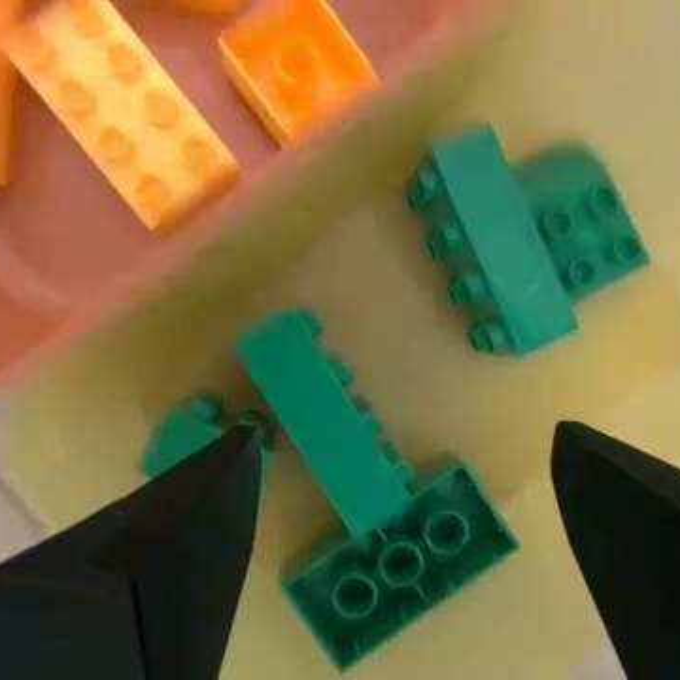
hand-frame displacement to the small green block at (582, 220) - right by 62 millimeters, up by 25 millimeters, forward by 92 millimeters
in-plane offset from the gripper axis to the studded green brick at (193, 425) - left by 52 millimeters, down by 24 millimeters
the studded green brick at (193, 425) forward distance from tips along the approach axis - 52 millimeters
